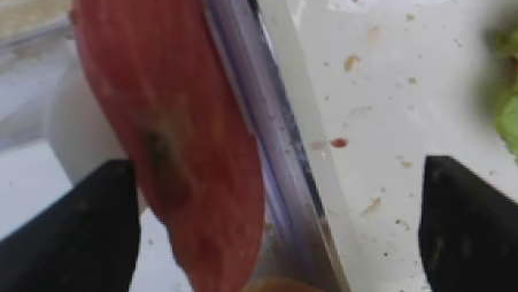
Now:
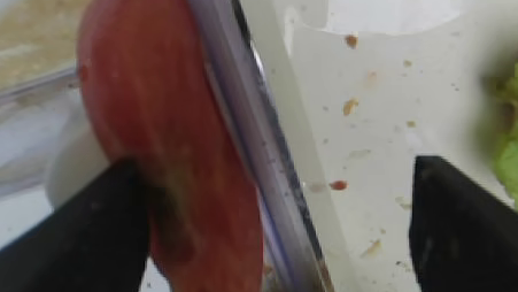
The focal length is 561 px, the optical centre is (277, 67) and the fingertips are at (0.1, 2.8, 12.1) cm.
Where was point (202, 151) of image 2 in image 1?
[200, 98]
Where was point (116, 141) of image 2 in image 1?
[107, 85]
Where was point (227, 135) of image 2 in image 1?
[228, 84]
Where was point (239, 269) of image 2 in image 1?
[240, 216]
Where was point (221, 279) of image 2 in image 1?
[220, 224]
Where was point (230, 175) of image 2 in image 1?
[230, 124]
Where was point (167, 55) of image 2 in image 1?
out of view
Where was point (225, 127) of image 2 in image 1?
[225, 76]
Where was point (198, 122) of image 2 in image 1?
[197, 65]
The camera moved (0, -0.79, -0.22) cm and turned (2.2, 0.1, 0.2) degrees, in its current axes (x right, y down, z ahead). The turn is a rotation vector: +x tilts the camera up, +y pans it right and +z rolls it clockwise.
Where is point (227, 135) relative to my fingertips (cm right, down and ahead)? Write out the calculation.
Same point in image 1: (228, 84)
Lens distortion: small
With the camera's turn undone = (228, 84) rotated by (-2.2, -0.1, -0.2) degrees = (227, 106)
Disparity in y = 106 − 135 = -29 px
Pixels from centre = 106 − 67 = 39 px
Depth = (focal length × move down − pixels from centre × move ahead) / disparity = (561 × (-0.79) − 39 × (-0.22)) / (-29) = (-443.19 − (-8.58)) / (-29) = -434.61 / (-29) = 15.0 cm
Right of the camera = (x − centre x) × depth / focal length = (227 − 277) × 15.0 / 561 = -1.3 cm
Down from the camera = (y − centre y) × depth / focal length = (135 − 67) × 15.0 / 561 = 1.8 cm
Offset = (right, down, depth) − fingertips = (-1.3, 1.8, 15.0) − (0.1, 2.8, 12.1) = (-1.4, -1.0, 2.9) cm
If I closed now, would that point be between the fingertips? no
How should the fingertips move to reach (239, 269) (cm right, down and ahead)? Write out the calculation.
Same point in image 1: (240, 216)
Lens distortion: small
With the camera's turn undone = (240, 216) rotated by (-2.2, -0.1, -0.2) degrees = (239, 239)
Disparity in y = 239 − 269 = -30 px
Pixels from centre = 239 − 67 = 172 px
Depth = (focal length × move down − pixels from centre × move ahead) / disparity = (561 × (-0.79) − 172 × (-0.22)) / (-30) = (-443.19 − (-37.84)) / (-30) = -405.35 / (-30) = 13.5 cm
Right of the camera = (x − centre x) × depth / focal length = (239 − 277) × 13.5 / 561 = -0.9 cm
Down from the camera = (y − centre y) × depth / focal length = (269 − 67) × 13.5 / 561 = 4.9 cm
Offset = (right, down, depth) − fingertips = (-0.9, 4.9, 13.5) − (0.1, 2.8, 12.1) = (-1.0, 2.1, 1.4) cm
If I closed now, would that point be between the fingertips? no
